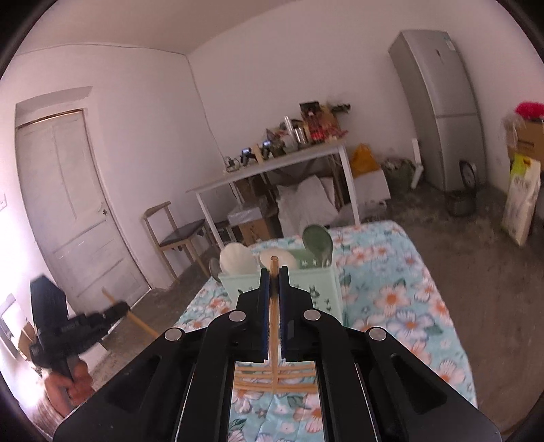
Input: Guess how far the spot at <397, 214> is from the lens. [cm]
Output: That's 154.8 centimeters.
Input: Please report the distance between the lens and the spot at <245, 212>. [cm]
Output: Maybe 161.1 centimeters.
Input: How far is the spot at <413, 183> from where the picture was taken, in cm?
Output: It's about 184.6 centimeters away.
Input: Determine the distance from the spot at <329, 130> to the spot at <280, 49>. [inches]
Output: About 51.0 inches, straight-line.
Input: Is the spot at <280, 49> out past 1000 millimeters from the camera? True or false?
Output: True.
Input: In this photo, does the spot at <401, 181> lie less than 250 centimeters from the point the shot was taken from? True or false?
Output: True.
